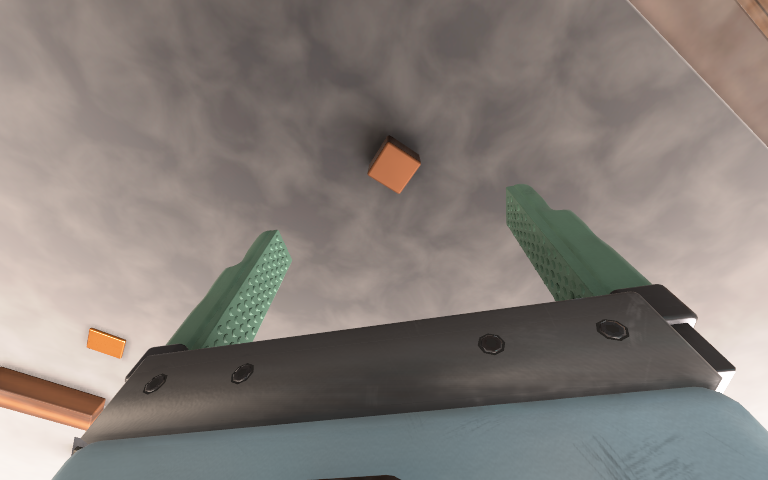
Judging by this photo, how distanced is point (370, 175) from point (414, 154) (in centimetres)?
3.7

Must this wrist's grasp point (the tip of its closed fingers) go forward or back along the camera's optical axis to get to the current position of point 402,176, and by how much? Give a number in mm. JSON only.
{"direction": "forward", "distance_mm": 77}

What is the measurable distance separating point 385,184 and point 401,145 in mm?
31

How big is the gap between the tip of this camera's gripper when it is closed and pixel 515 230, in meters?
0.06

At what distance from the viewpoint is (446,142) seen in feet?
0.78

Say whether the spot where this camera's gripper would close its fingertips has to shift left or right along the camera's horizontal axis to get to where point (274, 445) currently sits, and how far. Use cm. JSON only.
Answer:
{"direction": "left", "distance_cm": 2.1}

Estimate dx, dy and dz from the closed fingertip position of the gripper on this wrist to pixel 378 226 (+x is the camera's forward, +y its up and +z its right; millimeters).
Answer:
(125, 5, -8)

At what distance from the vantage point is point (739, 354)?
0.35m

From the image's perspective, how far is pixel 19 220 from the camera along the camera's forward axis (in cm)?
28.6

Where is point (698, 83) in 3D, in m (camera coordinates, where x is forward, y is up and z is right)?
(0.211, 0.107, 0.215)

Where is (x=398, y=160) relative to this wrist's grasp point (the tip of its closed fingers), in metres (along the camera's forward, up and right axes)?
(0.071, 0.051, 0.007)

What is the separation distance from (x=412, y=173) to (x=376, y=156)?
0.098ft

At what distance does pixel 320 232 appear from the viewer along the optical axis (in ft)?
0.93

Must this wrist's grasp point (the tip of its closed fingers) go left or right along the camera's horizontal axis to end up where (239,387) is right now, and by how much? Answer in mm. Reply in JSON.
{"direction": "left", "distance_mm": 32}

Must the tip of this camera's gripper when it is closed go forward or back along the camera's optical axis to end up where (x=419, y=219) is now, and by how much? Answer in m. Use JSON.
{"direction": "forward", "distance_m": 0.120}

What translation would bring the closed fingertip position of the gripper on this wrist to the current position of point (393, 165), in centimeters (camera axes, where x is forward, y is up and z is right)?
(7.3, 4.8, 0.4)

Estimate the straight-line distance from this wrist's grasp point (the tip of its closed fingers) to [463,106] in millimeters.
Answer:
127

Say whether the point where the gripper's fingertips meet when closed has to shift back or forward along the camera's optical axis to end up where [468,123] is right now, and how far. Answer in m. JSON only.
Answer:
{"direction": "forward", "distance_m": 0.076}

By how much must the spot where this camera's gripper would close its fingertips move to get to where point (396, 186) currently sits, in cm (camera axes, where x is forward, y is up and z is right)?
(8.1, 3.4, 0.6)

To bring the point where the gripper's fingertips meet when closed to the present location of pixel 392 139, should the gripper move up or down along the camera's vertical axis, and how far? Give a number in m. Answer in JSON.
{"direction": "up", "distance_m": 0.068}
